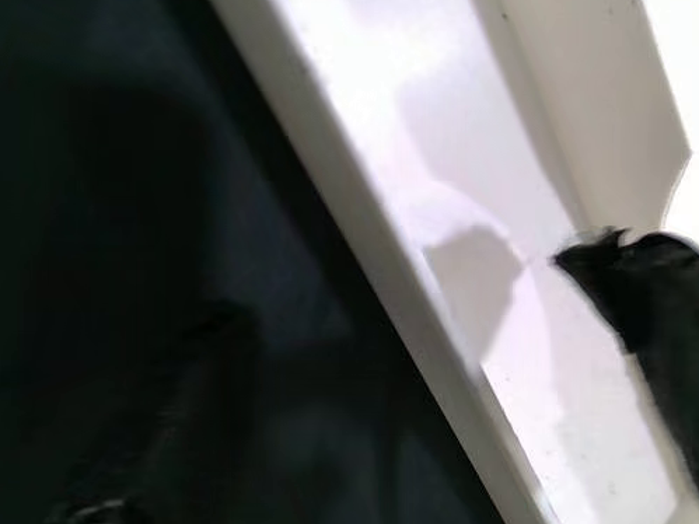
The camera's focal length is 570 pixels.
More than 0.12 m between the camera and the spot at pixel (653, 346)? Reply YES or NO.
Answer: NO
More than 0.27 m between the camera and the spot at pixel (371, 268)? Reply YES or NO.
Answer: NO
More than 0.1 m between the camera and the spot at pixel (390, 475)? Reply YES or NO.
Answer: YES
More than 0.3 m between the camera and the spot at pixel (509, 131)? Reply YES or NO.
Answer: NO
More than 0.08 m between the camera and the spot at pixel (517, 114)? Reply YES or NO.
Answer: YES
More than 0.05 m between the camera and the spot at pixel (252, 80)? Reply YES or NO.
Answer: YES
